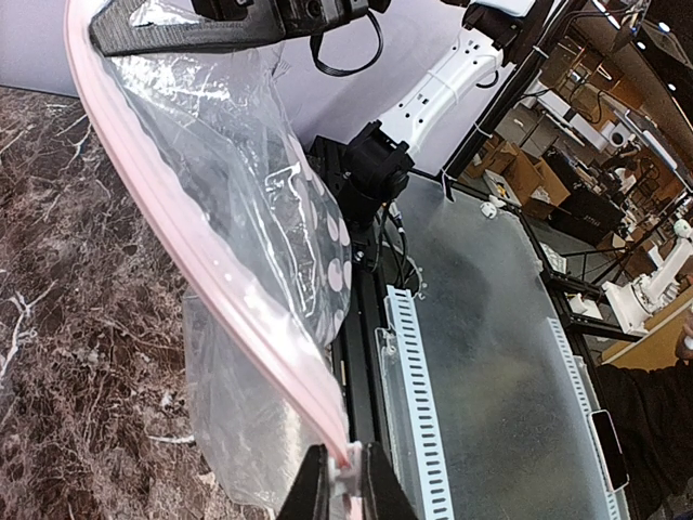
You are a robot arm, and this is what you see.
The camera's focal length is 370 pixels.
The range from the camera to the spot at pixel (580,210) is 118.6 inches.
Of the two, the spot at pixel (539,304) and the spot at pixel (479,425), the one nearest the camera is the spot at pixel (479,425).
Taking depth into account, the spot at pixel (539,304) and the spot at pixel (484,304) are 6.9 inches apart.
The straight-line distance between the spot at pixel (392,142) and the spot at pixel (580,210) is 135.1 inches.
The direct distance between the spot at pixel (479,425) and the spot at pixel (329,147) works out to 21.1 inches.
